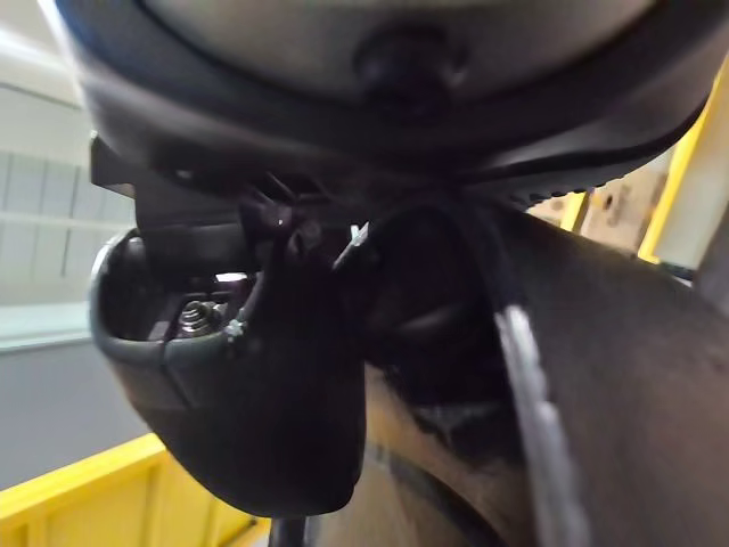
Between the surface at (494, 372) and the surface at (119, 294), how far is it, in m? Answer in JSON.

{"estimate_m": 0.069}

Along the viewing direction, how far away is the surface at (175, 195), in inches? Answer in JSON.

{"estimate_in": 2.5}

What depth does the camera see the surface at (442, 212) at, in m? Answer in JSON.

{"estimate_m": 0.066}

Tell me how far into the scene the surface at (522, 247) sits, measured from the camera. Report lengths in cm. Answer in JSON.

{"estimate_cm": 6.2}

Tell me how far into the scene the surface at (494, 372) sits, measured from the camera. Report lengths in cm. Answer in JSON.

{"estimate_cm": 6.0}

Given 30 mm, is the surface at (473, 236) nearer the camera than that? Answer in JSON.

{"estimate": false}

